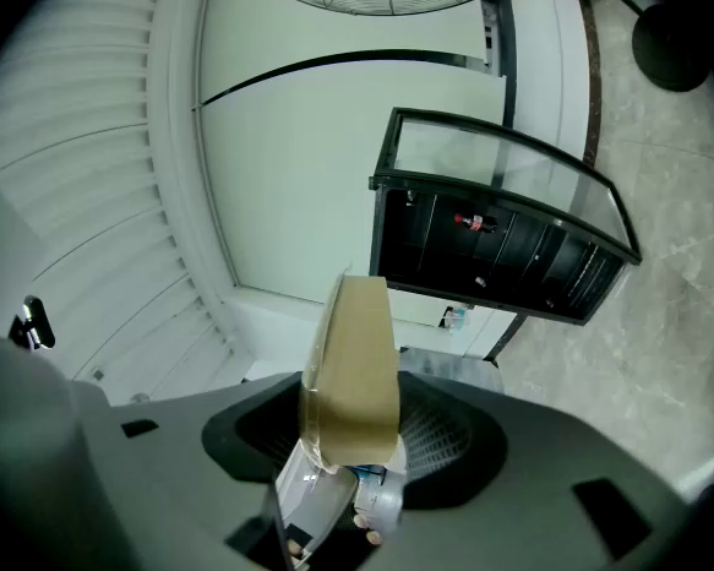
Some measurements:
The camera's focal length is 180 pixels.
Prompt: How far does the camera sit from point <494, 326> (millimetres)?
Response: It's about 1101 mm away.

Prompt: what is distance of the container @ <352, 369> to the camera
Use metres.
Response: That's 0.097 m.

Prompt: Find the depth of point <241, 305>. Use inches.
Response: Roughly 66.3 in.

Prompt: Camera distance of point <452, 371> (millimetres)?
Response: Point <452, 371> sits about 1198 mm away.

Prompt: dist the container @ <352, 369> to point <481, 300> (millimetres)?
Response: Roughly 689 mm.

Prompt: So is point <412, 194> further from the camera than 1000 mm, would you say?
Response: nope

